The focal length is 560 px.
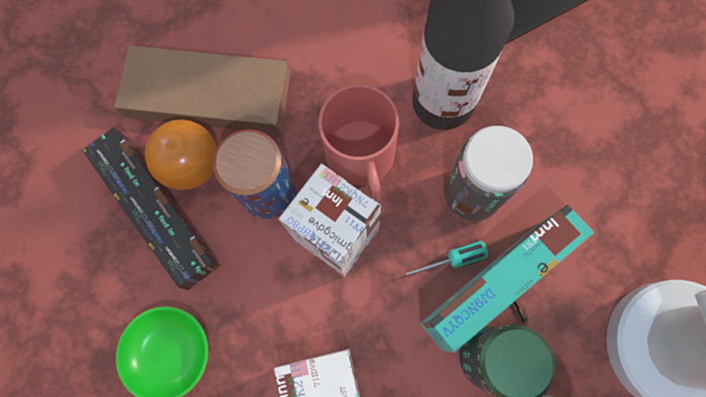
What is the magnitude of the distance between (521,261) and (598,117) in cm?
24.3

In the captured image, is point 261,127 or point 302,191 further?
point 261,127

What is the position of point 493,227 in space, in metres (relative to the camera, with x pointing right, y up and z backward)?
(0.160, -0.033, -0.639)

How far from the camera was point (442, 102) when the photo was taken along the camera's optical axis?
1.953ft

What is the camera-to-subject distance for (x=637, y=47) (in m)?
0.69

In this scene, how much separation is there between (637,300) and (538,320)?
0.333 ft

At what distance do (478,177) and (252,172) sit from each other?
0.694 ft

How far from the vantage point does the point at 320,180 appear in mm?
524

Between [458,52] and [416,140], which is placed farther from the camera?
[416,140]

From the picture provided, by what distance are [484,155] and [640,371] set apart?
10.85 inches

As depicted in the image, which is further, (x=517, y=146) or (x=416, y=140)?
(x=416, y=140)

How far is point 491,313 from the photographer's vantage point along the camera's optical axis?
20.64 inches

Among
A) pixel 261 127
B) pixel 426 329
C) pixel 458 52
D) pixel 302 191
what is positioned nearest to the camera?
pixel 458 52

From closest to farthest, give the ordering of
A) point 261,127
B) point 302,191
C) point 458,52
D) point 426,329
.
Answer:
point 458,52, point 302,191, point 426,329, point 261,127

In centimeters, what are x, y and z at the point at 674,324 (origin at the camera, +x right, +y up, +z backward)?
(30.4, -12.0, -53.2)

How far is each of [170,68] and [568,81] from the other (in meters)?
0.48

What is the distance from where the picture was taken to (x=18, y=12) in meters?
0.72

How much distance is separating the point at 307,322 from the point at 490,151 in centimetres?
27.2

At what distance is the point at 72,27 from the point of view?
0.71 metres

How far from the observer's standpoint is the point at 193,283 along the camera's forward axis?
62.1 cm

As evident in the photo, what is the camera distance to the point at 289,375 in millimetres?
545

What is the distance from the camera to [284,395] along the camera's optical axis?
541 millimetres

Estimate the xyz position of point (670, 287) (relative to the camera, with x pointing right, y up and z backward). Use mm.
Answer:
(329, -92, -583)
